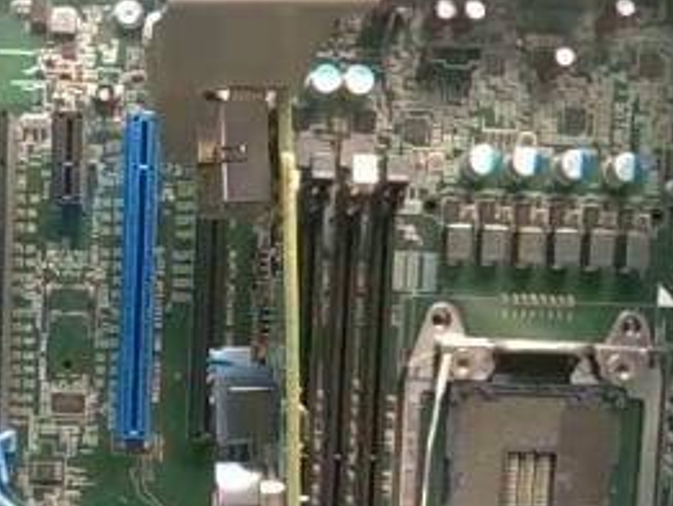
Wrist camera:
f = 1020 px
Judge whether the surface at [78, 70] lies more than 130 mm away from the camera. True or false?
True

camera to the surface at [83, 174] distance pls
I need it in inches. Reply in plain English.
Along the camera's viewing axis, the surface at [83, 174] is 11.1 in out.

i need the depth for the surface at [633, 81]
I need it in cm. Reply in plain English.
Along the camera's viewing axis, the surface at [633, 81] is 31.7 cm out.

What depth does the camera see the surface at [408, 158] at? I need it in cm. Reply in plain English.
From where the picture was taken, the surface at [408, 158] is about 30.4 cm away.

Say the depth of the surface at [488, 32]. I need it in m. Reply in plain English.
The camera sees the surface at [488, 32] at a depth of 0.309 m.

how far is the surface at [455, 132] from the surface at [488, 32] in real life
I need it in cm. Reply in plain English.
The distance from the surface at [488, 32] to the surface at [455, 132] is 2.9 cm.

